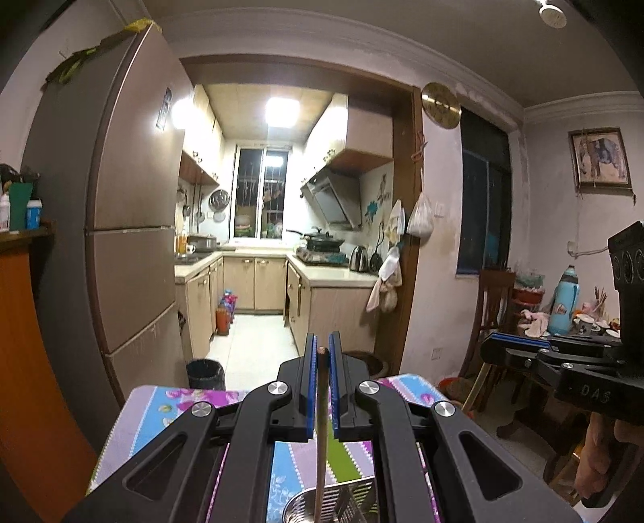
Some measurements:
Prompt: Can you tell how far pixel (486, 309) is from the camera? Answer in feet. Just the number.
Response: 5.3

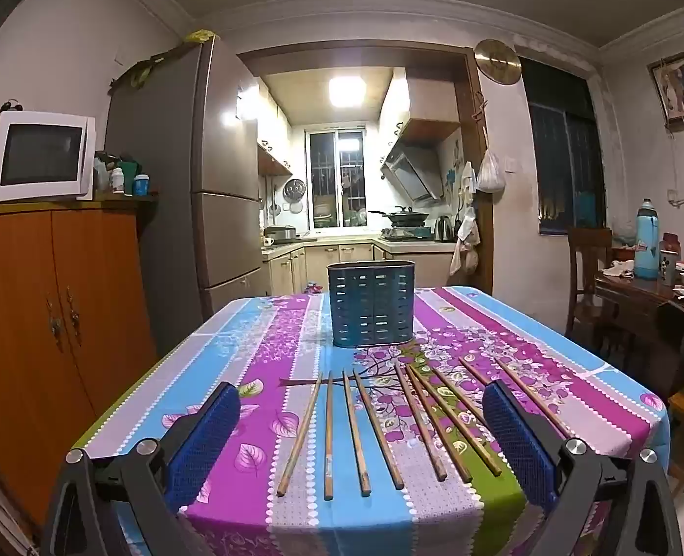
Prompt: Can you tell how far pixel (476, 98) is from the camera? Answer in feet. Just the number.
Response: 4.8

